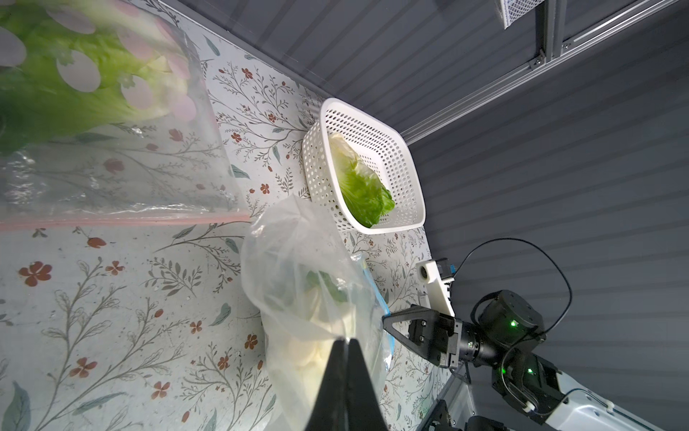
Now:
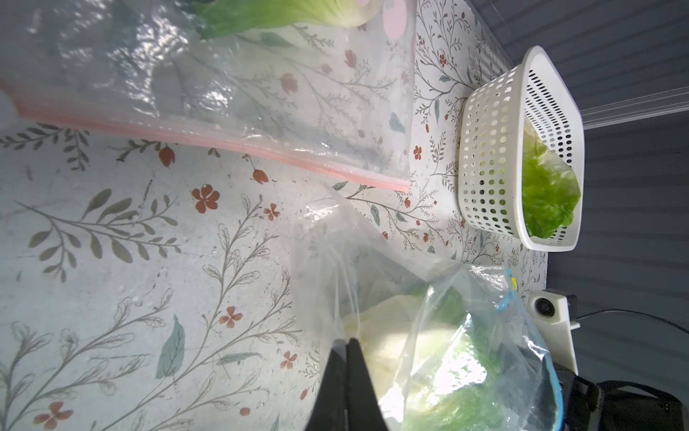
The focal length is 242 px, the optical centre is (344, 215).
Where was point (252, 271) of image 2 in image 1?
[101, 322]
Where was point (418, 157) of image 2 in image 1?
[266, 192]
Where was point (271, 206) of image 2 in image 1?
[114, 263]
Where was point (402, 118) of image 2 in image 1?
[241, 166]
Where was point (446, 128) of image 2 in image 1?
[290, 165]
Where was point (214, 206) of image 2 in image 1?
[47, 277]
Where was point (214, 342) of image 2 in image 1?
[66, 394]
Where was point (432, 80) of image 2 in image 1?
[265, 133]
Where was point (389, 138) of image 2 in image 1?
[231, 184]
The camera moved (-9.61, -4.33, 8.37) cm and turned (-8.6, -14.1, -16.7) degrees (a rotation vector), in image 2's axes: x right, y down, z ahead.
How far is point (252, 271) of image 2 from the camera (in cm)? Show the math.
Same point in image 1: (101, 322)
Lens distortion: small
With the camera's turn undone = (101, 322) rotated by (8.6, 14.1, 16.7) degrees = (192, 216)
Parallax in x = 192 − 252 = -60 px
Pixels from centre = 192 − 344 = -152 px
Depth = (focal length × move right − pixels from centre × move ahead) ÷ parallax = (242 × (-9.61) − (-152) × 8.37) ÷ (-60) = (-2325.62 − (-1272.24)) ÷ (-60) = -1053.38 ÷ (-60) = 17.6 cm
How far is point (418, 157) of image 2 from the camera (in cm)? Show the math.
Same point in image 1: (266, 192)
Lens distortion: small
With the camera's turn undone = (266, 192) rotated by (8.6, 14.1, 16.7) degrees = (341, 144)
Parallax in x = 341 − 418 = -77 px
Pixels from centre = 341 − 344 = -3 px
Depth = (focal length × move right − pixels from centre × move ahead) ÷ parallax = (242 × (-9.61) − (-3) × 8.37) ÷ (-77) = (-2325.62 − (-25.11)) ÷ (-77) = -2300.51 ÷ (-77) = 29.9 cm
